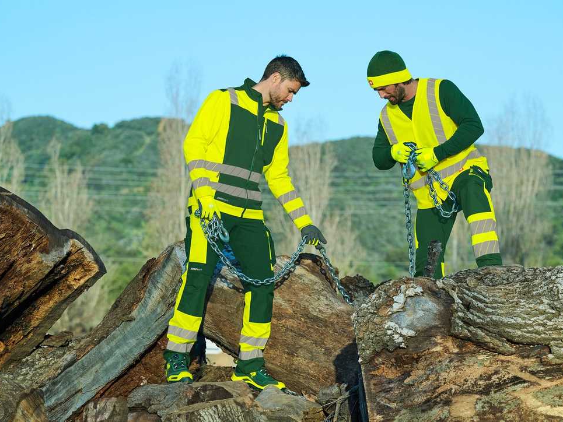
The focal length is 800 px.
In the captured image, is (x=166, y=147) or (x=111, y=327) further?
(x=166, y=147)

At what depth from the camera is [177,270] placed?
5778 millimetres

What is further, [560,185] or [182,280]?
[560,185]

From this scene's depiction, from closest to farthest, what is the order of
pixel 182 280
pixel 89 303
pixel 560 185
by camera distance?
1. pixel 182 280
2. pixel 89 303
3. pixel 560 185

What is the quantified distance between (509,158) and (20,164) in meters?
22.5

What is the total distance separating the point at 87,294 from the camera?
28407mm

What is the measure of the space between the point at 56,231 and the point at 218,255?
44.2 inches

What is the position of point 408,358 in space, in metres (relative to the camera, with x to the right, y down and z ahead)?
(0.65, 0.76, 4.10)

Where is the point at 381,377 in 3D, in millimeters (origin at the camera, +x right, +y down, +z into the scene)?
(513, 852, 4092)

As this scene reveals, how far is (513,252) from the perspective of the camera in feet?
122

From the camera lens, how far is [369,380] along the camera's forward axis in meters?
4.09

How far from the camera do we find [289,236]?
33.9m

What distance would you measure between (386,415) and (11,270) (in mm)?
2851

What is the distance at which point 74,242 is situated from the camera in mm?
5603

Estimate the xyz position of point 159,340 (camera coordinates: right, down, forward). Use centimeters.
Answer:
(-90, 95, 589)

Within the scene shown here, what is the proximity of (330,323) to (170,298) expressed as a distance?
3.82 feet

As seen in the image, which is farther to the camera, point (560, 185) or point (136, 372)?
point (560, 185)

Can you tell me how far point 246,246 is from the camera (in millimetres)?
5613

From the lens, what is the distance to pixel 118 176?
7925cm

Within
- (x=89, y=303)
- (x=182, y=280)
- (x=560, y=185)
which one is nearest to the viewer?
(x=182, y=280)

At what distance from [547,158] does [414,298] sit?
37.6 metres

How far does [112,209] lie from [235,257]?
60894mm

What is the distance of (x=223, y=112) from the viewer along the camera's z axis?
5548 millimetres
